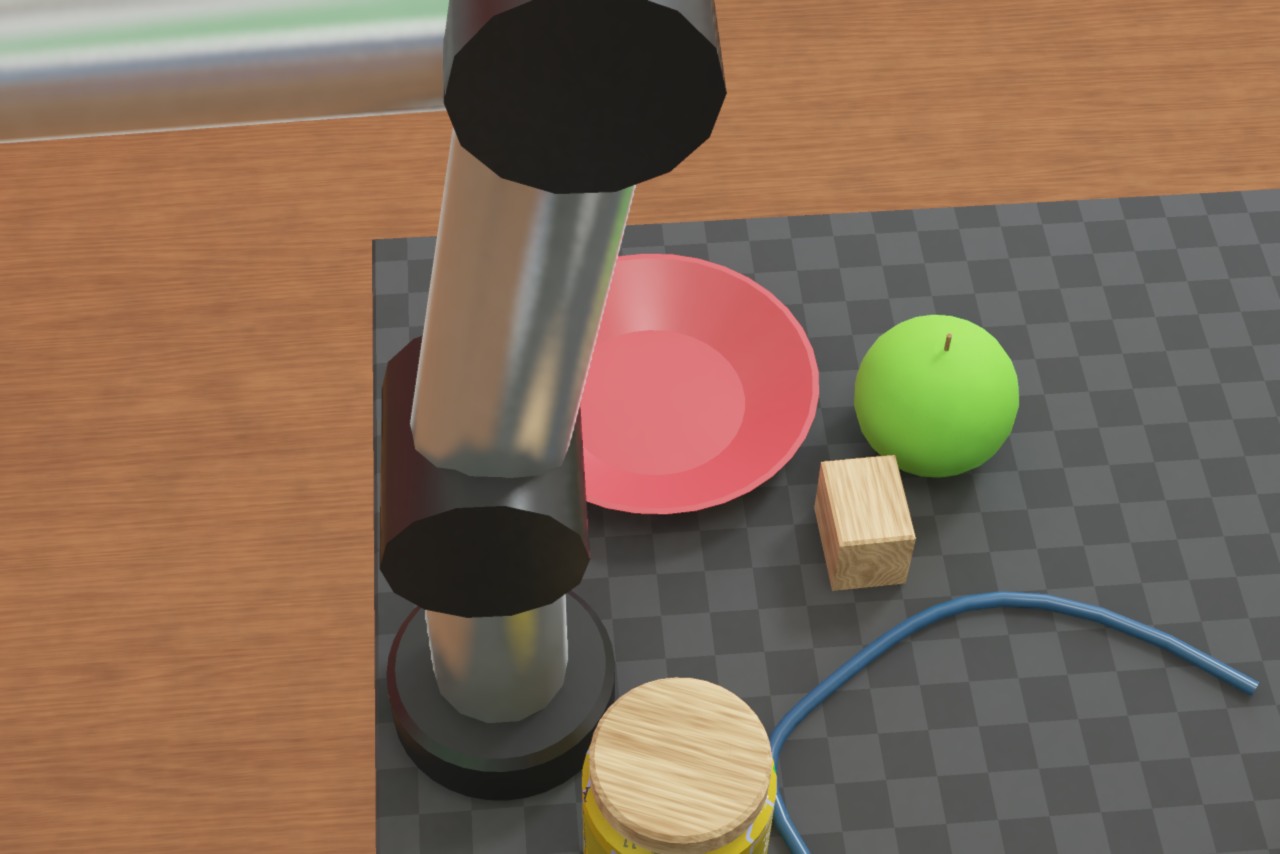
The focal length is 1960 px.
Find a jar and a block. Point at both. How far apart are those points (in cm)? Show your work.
Jar: pixel (678, 774), depth ≈ 71.9 cm
Block: pixel (864, 522), depth ≈ 87.0 cm
Offset across the image ≈ 12.1 cm
Depth offset = 87.0 − 71.9 = 15.1 cm
Straight-line distance = √(offset across the image² + depth offset²) = √(12.1² + 15.1²) = 19.3 cm
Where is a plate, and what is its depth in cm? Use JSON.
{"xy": [691, 387], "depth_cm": 95.9}
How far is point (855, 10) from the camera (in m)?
2.432
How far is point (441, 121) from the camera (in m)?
2.310
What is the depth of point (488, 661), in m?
0.774
